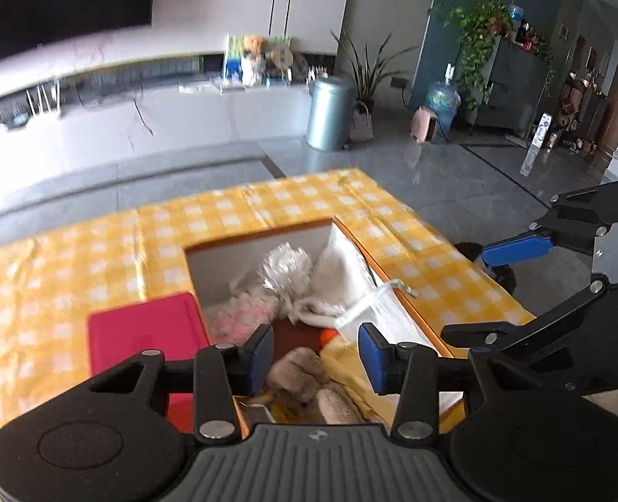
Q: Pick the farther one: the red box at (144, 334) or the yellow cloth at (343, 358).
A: yellow cloth
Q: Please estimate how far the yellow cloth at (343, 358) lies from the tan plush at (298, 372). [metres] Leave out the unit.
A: 0.08
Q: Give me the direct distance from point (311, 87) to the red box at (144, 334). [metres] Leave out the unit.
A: 1.73
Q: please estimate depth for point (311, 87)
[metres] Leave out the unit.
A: 1.70
